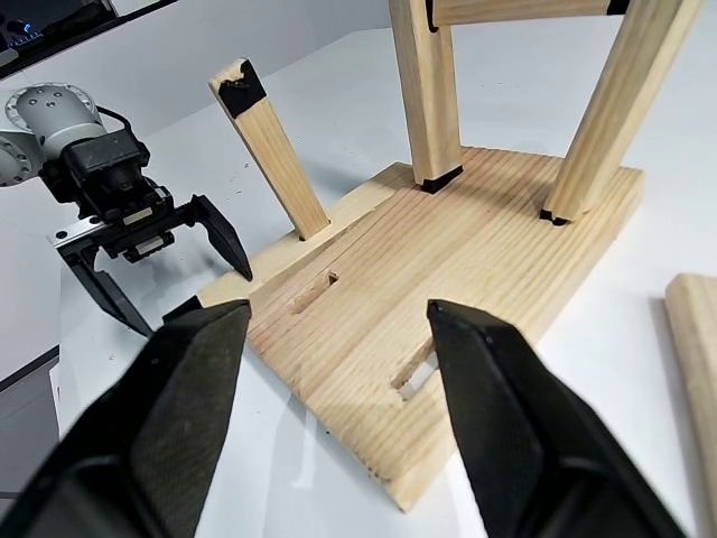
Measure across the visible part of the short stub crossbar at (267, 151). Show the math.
Actual span ≈ 2.6 cm
Edges: (254, 158), (290, 141)
Span in pixels = √((290 − 254)² + (158 − 141)²) = 40 px
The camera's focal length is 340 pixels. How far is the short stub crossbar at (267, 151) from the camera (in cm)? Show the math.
Depth = focal length × actual span ÷ span in pixels = 340 × 2.6 ÷ 40 = 22.1 cm
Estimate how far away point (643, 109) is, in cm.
14.9
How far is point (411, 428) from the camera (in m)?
0.140
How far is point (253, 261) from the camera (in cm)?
27.2
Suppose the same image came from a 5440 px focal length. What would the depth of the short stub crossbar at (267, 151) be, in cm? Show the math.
Depth = focal length × actual span ÷ span in pixels = 5440 × 2.6 ÷ 40 = 353.6 cm
